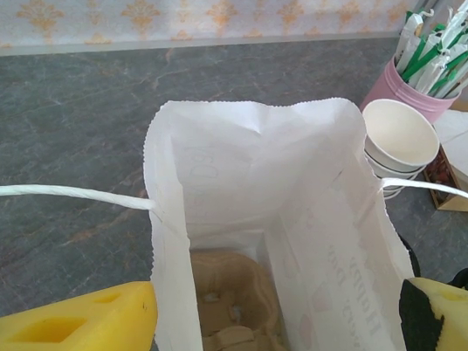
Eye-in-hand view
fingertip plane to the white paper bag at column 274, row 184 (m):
0.171
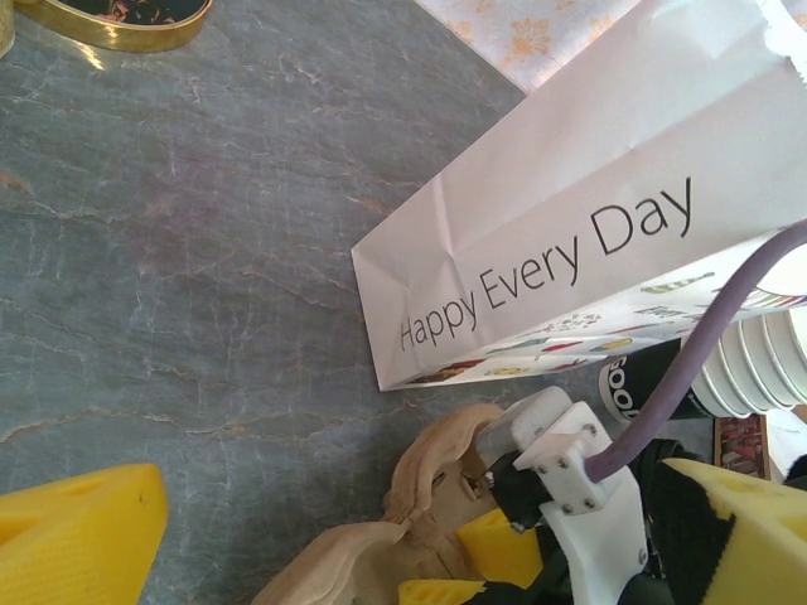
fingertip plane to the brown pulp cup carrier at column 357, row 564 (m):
0.084
